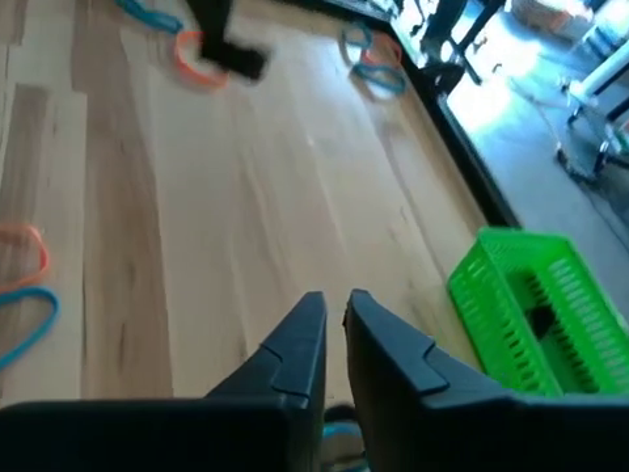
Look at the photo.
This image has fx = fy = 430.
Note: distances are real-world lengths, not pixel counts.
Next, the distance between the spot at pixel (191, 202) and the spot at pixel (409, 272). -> My estimate is 0.177 m.
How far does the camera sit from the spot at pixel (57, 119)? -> 0.278 m, roughly.
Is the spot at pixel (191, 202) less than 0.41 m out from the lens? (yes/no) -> yes
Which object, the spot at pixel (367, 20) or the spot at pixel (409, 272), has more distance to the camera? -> The farther one is the spot at pixel (367, 20).
